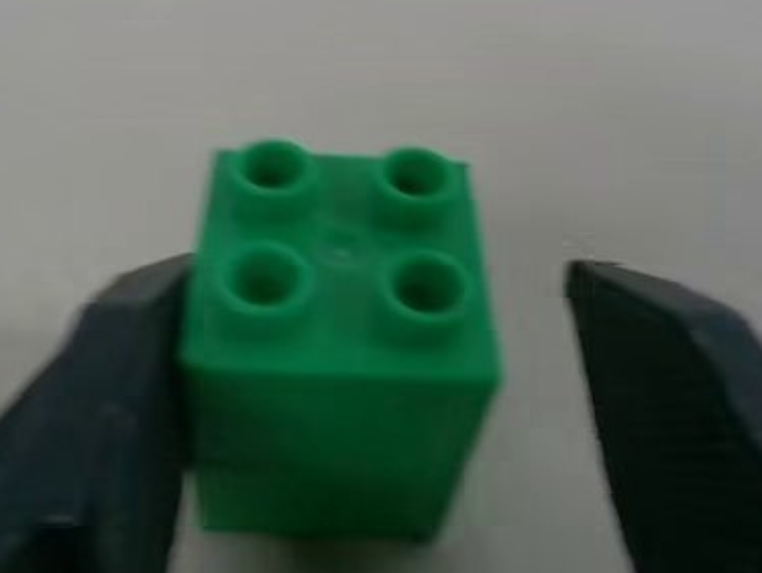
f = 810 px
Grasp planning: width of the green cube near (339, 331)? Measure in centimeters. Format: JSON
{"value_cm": 3.2}
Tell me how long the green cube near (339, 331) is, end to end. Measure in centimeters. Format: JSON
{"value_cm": 4.6}
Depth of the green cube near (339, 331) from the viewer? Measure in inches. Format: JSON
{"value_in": 3.1}
